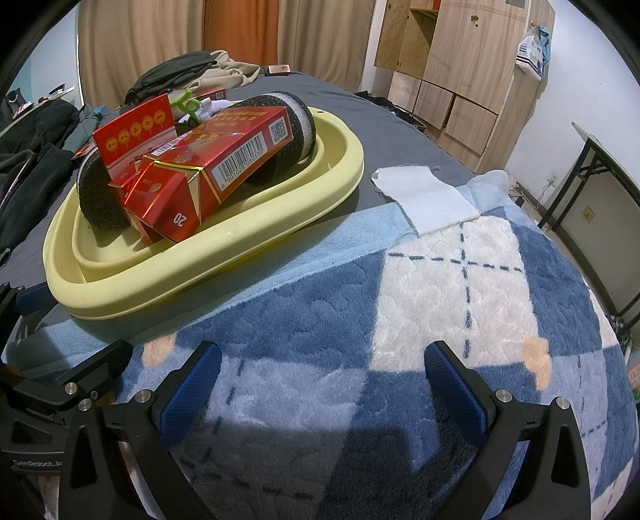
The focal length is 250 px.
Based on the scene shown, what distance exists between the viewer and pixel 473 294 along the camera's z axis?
0.379ft

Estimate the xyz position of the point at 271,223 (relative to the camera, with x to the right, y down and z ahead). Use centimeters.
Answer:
(-2.7, -2.8, 12.8)

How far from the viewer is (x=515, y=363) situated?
0.302 ft

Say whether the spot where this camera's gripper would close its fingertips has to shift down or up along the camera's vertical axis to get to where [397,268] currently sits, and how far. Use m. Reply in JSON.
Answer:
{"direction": "up", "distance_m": 0.041}

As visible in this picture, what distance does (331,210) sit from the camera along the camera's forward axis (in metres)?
0.15

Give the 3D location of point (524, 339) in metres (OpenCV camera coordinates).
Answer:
(0.108, 0.033, 0.099)

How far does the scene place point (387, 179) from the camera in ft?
0.57

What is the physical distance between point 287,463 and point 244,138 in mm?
151

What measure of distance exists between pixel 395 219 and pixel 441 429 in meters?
0.12

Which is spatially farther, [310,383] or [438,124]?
[438,124]

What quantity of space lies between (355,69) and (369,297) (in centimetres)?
229.8

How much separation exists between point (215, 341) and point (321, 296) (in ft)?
0.17

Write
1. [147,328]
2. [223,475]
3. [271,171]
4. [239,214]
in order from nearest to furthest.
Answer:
[223,475] < [147,328] < [239,214] < [271,171]

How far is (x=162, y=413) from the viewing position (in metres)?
0.05

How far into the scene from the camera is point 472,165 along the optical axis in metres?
1.37

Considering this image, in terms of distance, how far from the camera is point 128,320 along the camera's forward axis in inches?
4.06

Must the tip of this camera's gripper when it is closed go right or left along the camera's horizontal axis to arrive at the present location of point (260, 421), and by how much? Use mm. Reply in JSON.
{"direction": "left", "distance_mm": 24}

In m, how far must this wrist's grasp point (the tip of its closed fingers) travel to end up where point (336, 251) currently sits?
0.05

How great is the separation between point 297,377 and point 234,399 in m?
0.03

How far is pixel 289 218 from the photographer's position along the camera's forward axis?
13.3 cm

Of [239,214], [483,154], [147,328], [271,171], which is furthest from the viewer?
[483,154]

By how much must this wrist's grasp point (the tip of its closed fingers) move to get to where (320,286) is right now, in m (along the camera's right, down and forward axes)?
(-0.002, -0.032, -0.012)

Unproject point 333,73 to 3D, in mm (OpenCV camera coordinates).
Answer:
(87, -1676, 1568)

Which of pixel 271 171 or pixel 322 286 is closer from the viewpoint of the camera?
pixel 322 286

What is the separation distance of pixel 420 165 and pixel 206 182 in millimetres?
176

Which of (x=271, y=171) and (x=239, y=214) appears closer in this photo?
(x=239, y=214)

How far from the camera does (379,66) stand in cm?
143.5
